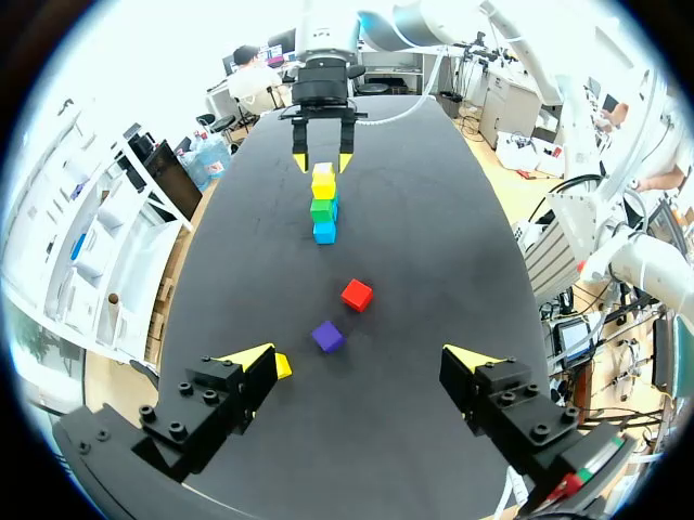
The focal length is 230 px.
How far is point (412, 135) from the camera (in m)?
0.532
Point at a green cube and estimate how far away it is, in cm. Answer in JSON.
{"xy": [321, 208], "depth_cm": 34.2}
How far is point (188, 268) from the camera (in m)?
0.389
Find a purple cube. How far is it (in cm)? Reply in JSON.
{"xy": [326, 335], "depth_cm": 28.0}
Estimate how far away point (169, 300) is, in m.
1.197
